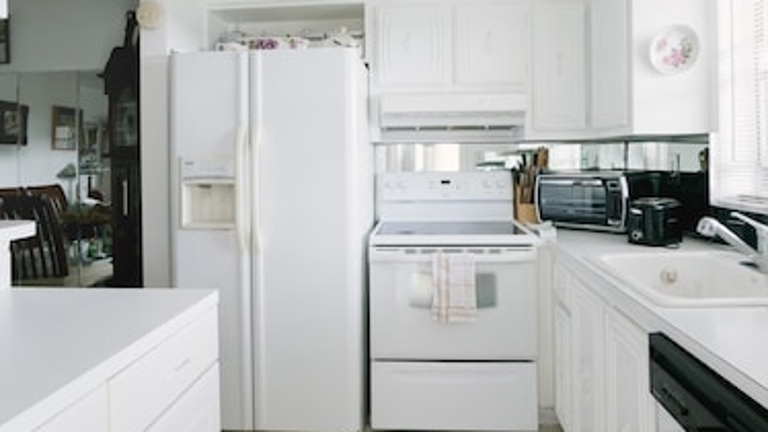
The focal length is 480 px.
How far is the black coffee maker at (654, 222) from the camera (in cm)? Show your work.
Opposite edges: (625, 223), (680, 223)
Real size ≈ 23.8 cm
Apparent size = 680 − 625 = 55 px
Depth = focal length × real size ÷ apparent size = 480 × 23.8 ÷ 55 = 207.7 cm
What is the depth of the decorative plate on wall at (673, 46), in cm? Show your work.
Opposite edges: (647, 49), (700, 49)
Real size ≈ 23.3 cm
Apparent size = 700 − 647 = 53 px
Depth = focal length × real size ÷ apparent size = 480 × 23.3 ÷ 53 = 211.0 cm
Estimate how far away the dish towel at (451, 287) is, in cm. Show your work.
Opposite edges: (454, 251), (454, 322)
Real size ≈ 32.9 cm
Apparent size = 322 − 251 = 71 px
Depth = focal length × real size ÷ apparent size = 480 × 32.9 ÷ 71 = 222.4 cm
